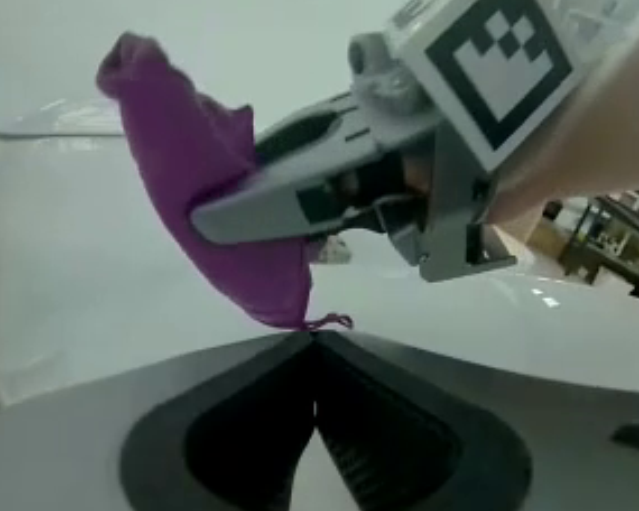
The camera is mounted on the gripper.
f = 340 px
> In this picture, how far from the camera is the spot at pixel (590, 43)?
roughly 299.2 centimeters
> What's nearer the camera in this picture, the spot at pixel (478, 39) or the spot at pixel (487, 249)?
the spot at pixel (478, 39)
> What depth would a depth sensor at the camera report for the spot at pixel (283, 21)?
roughly 68.9 centimeters
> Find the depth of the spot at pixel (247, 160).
roughly 16.3 centimeters
